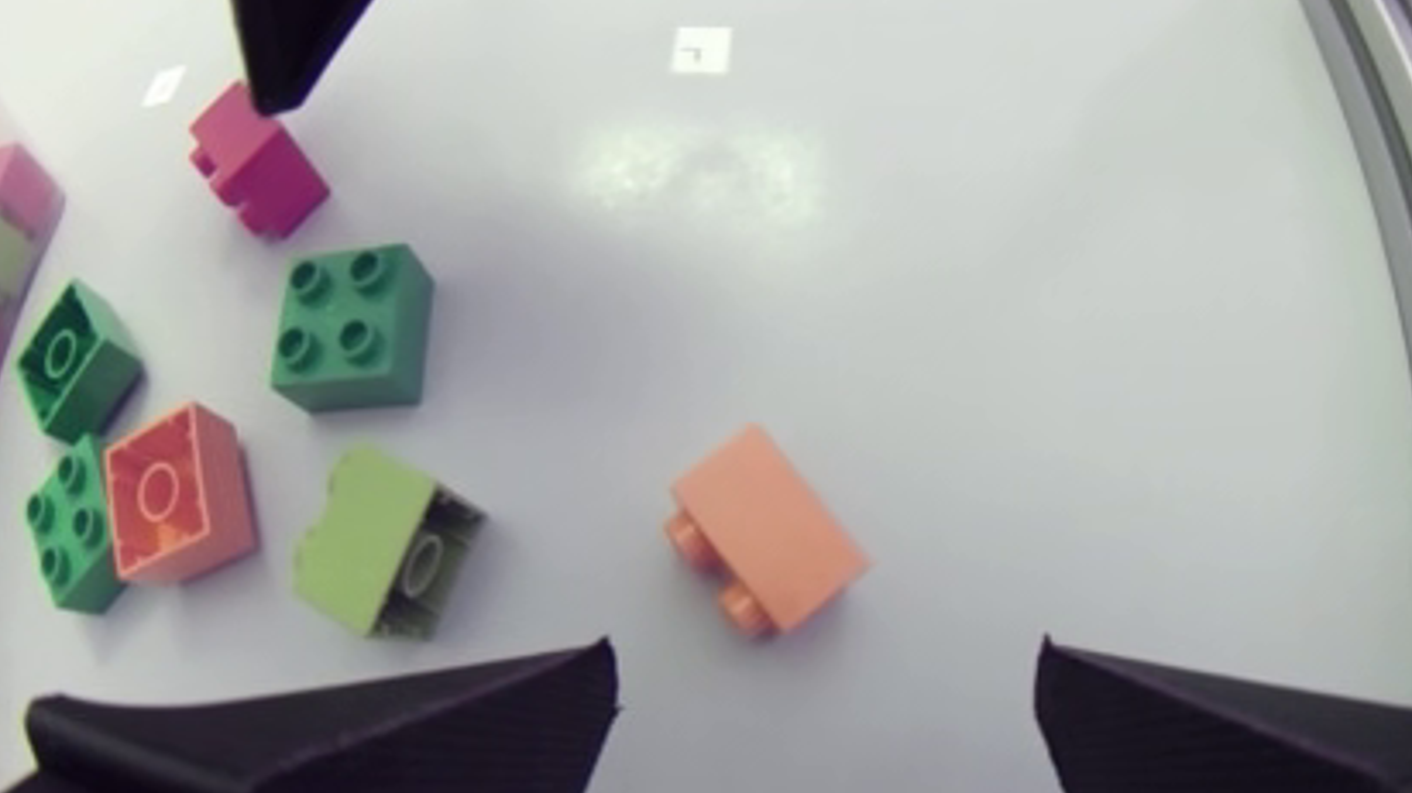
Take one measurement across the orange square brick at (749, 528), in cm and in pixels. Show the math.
Real size ≈ 3.2 cm
Edge pixels: (698, 464), (814, 609)
Apparent size = √((814 - 698)² + (609 - 464)²) = 186 px
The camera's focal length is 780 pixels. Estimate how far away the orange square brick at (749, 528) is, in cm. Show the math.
Depth = focal length · real size / apparent size = 780 · 3.2 / 186 = 13.4 cm
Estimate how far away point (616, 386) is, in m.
0.165
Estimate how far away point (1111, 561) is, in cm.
16.7
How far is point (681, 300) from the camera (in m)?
0.171
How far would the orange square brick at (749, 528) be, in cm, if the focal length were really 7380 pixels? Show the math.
Depth = focal length · real size / apparent size = 7380 · 3.2 / 186 = 127.0 cm
